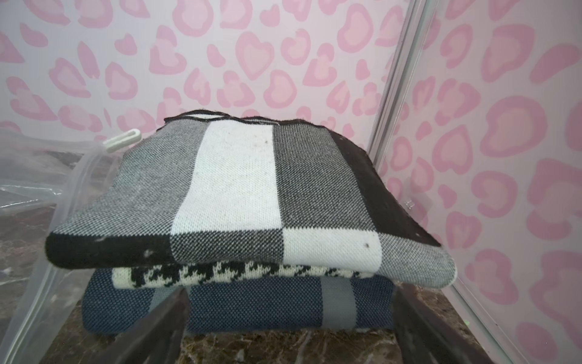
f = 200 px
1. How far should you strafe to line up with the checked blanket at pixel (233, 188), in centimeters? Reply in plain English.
Relative to the jaws, the side-to-side position of the checked blanket at pixel (233, 188) is 4.9 centimeters to the left.
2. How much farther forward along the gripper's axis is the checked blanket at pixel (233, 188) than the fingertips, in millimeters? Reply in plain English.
The forward offset of the checked blanket at pixel (233, 188) from the gripper's fingertips along the tool axis is 93 millimeters.
